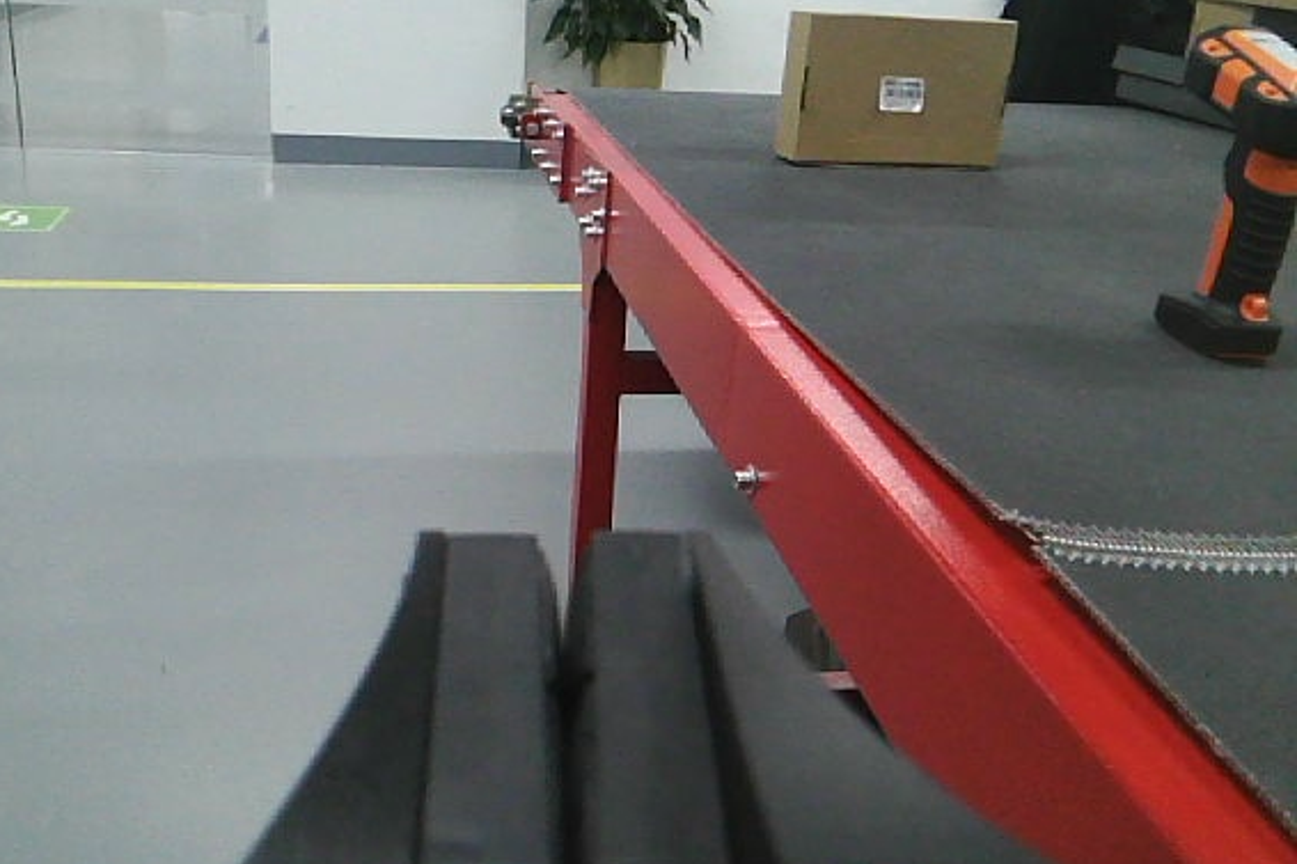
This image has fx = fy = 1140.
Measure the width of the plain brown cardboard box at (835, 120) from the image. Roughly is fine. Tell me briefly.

14 cm or so.

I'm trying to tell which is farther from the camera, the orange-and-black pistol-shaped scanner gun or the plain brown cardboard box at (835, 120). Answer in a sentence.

The plain brown cardboard box is further.

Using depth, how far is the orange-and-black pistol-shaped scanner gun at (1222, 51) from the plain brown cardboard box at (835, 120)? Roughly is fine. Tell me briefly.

Roughly 41 cm in a straight line.

